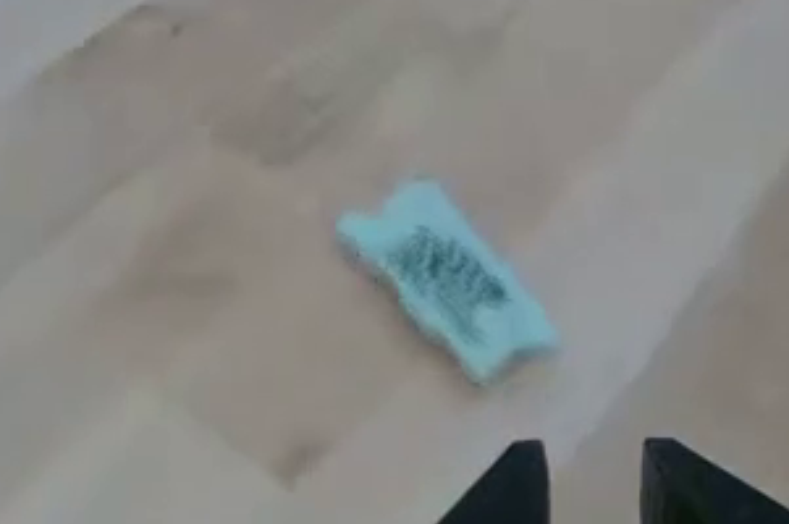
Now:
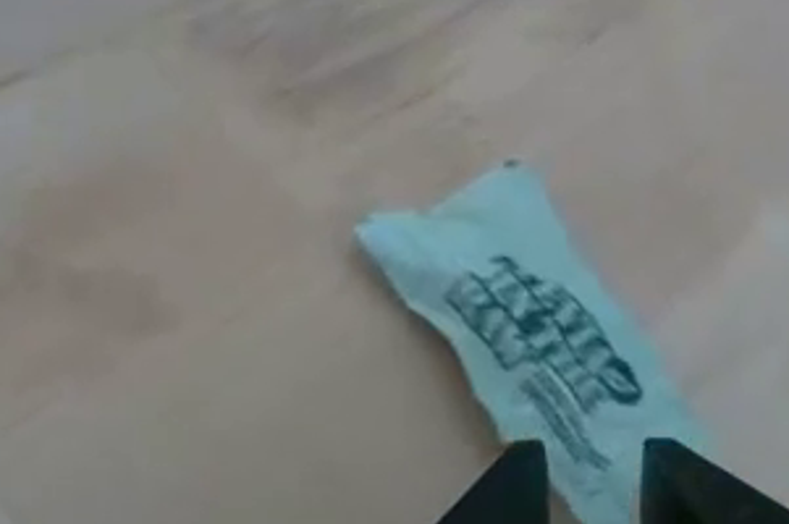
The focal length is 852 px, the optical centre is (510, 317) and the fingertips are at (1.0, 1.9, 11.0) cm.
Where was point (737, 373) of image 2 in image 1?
[565, 276]
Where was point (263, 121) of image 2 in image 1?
[269, 174]
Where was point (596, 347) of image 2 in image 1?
[476, 273]
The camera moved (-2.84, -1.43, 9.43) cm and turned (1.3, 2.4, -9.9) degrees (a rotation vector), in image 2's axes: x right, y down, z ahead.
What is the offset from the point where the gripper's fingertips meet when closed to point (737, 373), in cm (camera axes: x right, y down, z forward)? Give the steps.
Same point in image 1: (565, 276)
Lens distortion: small
Without the rotation = (565, 276) rotated by (-1.3, -2.4, 9.9) degrees = (534, 302)
Disparity in x = 534 − 737 = -203 px
Pixels from centre = 534 − 510 = 24 px
Depth = (focal length × move right − pixels from centre × move ahead) / disparity = (852 × (-2.84) − 24 × 9.43) / (-203) = (-2419.68 − 226.32) / (-203) = -2646 / (-203) = 13.0 cm
Right of the camera = (x − centre x) × depth / focal length = (737 − 510) × 13.0 / 852 = 3.5 cm
Down from the camera = (y − centre y) × depth / focal length = (373 − 317) × 13.0 / 852 = 0.9 cm
From the fingertips = (right, down, depth) − fingertips = (3.5, 0.9, 13.0) − (1.0, 1.9, 11.0) = (2.5, -1.0, 2.0) cm
Would closing now pinch that exact spot? no
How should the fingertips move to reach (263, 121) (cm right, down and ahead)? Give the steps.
Same point in image 1: (269, 174)
Lens distortion: small, but the parallax is too slight for a reliable depth
Depth ≈ 13.3 cm
Right of the camera = (x − centre x) × depth / focal length = (263 − 510) × 13.3 / 852 = -3.9 cm
Down from the camera = (y − centre y) × depth / focal length = (121 − 317) × 13.3 / 852 = -3.1 cm
From the fingertips = (right, down, depth) − fingertips = (-3.9, -3.1, 13.3) − (1.0, 1.9, 11.0) = (-4.9, -5.0, 2.3) cm
Would closing now pinch that exact spot? no
